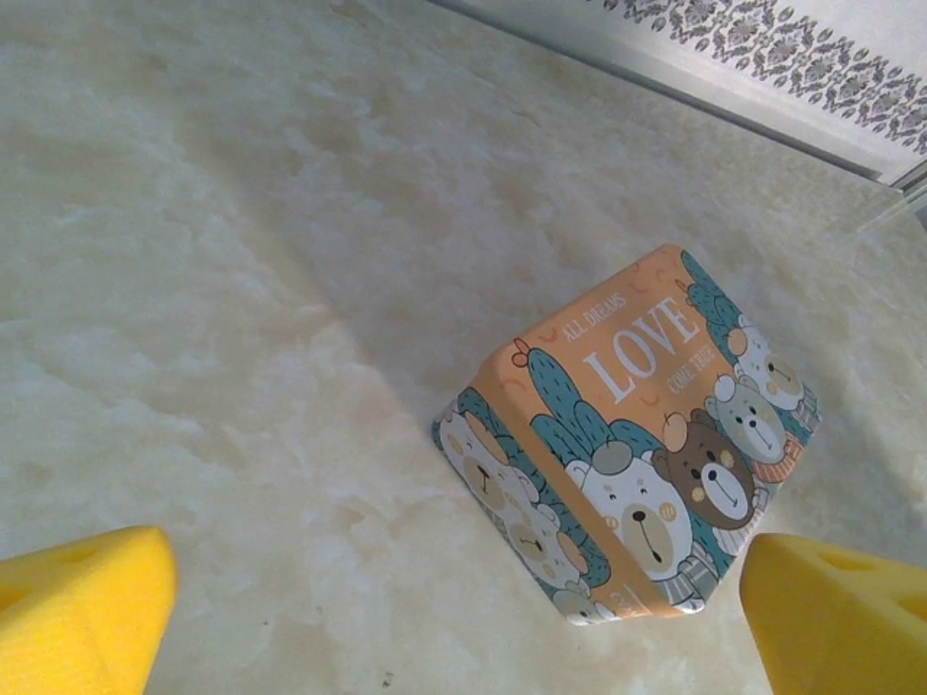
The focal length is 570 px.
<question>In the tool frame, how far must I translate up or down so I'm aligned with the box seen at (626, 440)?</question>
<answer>down 0.068 m</answer>
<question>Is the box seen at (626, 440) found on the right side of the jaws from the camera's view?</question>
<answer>yes</answer>
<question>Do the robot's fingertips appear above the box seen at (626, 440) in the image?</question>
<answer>no</answer>
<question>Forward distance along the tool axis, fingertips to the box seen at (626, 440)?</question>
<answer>approx. 0.132 m</answer>
